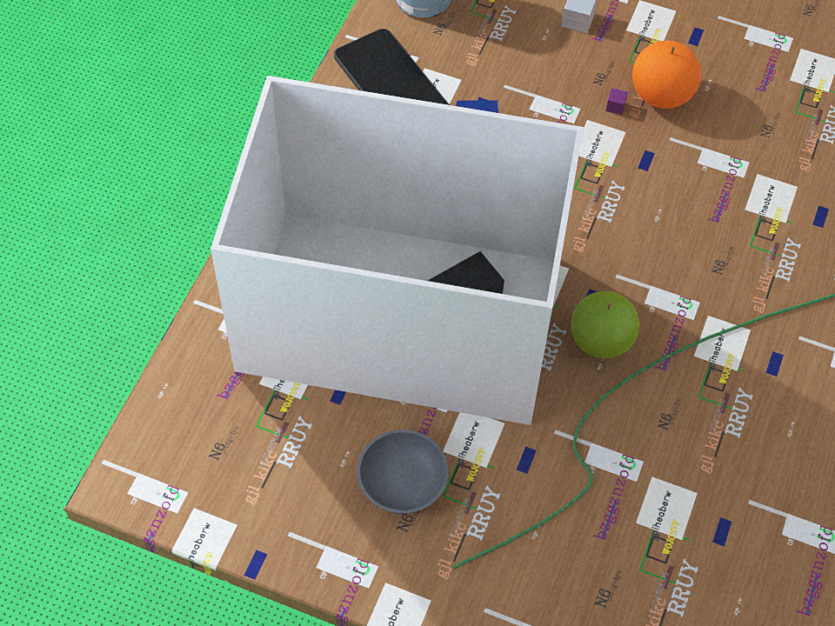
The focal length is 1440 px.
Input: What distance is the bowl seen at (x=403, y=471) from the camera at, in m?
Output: 1.38 m.
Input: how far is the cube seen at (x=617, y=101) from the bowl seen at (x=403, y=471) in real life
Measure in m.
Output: 0.51 m.
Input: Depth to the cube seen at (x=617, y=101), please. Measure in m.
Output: 1.60 m.
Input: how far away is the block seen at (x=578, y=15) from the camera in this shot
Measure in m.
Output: 1.66 m.
